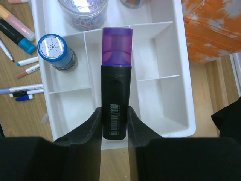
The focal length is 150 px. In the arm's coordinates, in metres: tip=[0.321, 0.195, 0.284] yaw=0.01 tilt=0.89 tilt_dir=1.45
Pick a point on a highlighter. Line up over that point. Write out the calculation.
Highlighter: pixel (116, 94)
Where the gripper would land: (115, 110)
Error right in the image: about -0.001 m
Error up in the image: about 0.016 m
Image right, in the arm's axes = (cos(yaw), sin(yaw)) = (cos(0.01), sin(0.01)) = (1.000, 0.010)
Image up, in the arm's axes = (-sin(yaw), cos(yaw)) = (-0.010, 1.000)
Move = error right * image right + error up * image up = -0.001 * (1.000, 0.010) + 0.016 * (-0.010, 1.000) = (-0.001, 0.016) m
Goal = tip + move = (0.321, 0.195) + (-0.001, 0.016) = (0.320, 0.211) m
Length of the move = sqrt((-0.001)^2 + 0.016^2) = 0.016 m
Already lined up (within 0.02 m)? 0.016 < 0.02, so yes
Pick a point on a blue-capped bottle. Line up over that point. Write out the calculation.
Blue-capped bottle: pixel (54, 51)
Where the gripper would land: (115, 110)
Error right in the image: about -0.059 m
Error up in the image: about 0.059 m
Image right, in the arm's axes = (cos(yaw), sin(yaw)) = (cos(0.01), sin(0.01)) = (1.000, 0.010)
Image up, in the arm's axes = (-sin(yaw), cos(yaw)) = (-0.010, 1.000)
Move = error right * image right + error up * image up = -0.059 * (1.000, 0.010) + 0.059 * (-0.010, 1.000) = (-0.060, 0.058) m
Goal = tip + move = (0.321, 0.195) + (-0.060, 0.058) = (0.261, 0.253) m
Length of the move = sqrt((-0.060)^2 + 0.058^2) = 0.083 m
Already lined up (within 0.02 m)? 0.083 >= 0.02, so no
